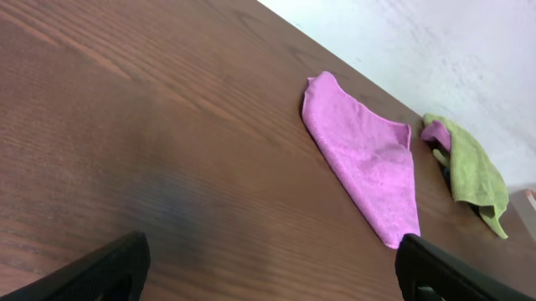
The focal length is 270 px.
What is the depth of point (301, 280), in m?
0.257
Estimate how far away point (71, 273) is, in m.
0.063
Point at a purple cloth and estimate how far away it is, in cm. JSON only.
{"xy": [436, 132], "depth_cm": 63.2}
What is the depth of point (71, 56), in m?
0.238
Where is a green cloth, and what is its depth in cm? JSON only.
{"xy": [479, 188], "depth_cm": 58.9}
